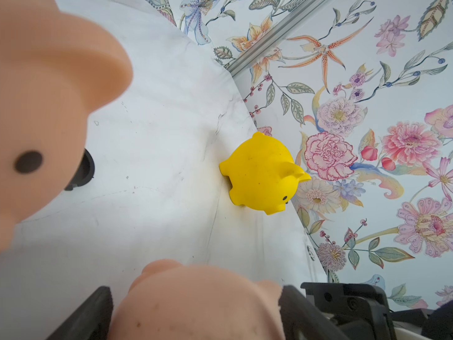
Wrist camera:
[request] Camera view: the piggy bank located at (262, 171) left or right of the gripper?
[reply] My answer: right.
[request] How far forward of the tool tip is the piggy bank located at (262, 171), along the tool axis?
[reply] 20.8 centimetres more.
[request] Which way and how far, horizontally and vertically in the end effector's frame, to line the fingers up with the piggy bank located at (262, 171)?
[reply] You'd move 9.3 centimetres to the right and 3.4 centimetres down.
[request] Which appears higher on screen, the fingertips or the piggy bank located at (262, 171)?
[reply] The piggy bank located at (262, 171) is higher in the picture.
